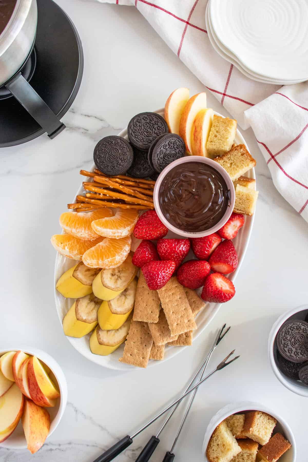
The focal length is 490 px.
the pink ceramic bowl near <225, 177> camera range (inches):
20.9
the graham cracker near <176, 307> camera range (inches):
22.0
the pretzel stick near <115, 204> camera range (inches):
22.4
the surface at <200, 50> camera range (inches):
23.6
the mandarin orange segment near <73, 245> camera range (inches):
22.6
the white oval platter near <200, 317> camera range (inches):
22.9
